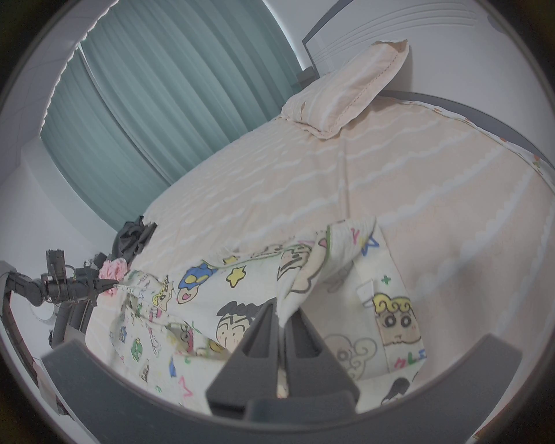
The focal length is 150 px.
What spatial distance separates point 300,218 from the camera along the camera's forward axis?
196 mm

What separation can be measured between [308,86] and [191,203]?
86.1 centimetres

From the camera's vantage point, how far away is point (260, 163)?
15.60 inches

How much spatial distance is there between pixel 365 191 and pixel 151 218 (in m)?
1.039

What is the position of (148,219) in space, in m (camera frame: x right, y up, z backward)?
(-0.811, 0.016, -0.761)

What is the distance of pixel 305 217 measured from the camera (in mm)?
192

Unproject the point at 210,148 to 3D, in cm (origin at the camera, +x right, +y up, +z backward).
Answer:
(-66.7, 73.2, -131.7)

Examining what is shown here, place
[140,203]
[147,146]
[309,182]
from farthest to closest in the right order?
[140,203] → [147,146] → [309,182]

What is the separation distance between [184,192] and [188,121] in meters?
0.978

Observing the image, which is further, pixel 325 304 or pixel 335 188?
pixel 335 188

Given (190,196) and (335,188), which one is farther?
(190,196)

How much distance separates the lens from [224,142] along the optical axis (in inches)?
51.43

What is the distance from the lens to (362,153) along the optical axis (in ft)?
0.742

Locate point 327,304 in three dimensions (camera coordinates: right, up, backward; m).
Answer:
(0.043, -0.070, -0.114)

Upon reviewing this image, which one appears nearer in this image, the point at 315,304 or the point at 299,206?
the point at 315,304

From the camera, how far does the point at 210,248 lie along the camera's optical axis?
247mm

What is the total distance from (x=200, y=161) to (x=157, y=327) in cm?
158.1

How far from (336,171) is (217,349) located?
282mm

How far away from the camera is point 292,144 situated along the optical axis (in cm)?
38.4

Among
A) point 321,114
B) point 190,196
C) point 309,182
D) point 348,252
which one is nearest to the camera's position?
point 348,252

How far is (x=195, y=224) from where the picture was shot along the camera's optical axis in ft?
1.111

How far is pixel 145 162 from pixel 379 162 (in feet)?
6.531

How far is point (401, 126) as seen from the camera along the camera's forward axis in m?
0.230
